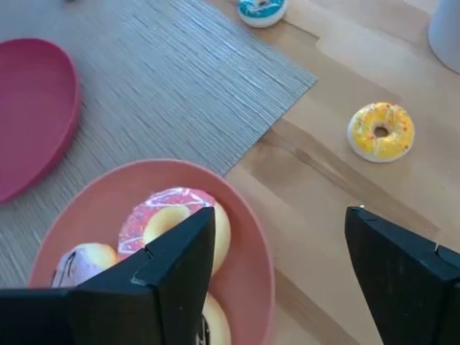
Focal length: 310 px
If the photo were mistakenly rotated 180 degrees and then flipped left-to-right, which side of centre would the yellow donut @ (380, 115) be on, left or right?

right

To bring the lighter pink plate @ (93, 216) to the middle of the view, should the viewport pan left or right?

left

